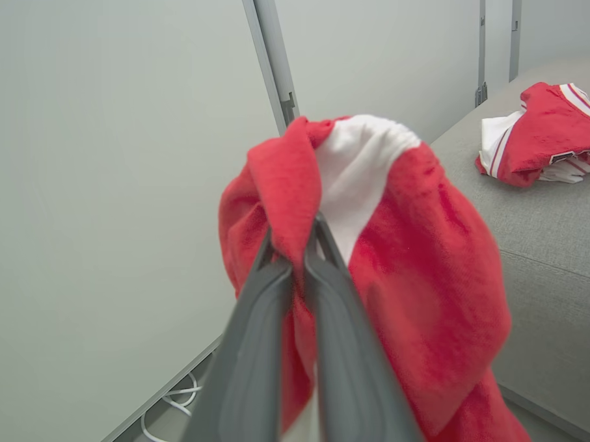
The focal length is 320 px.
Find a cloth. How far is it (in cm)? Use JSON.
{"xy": [541, 147], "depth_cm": 39.5}
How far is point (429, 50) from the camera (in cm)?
107.6
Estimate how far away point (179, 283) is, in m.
0.62
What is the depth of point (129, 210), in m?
0.53
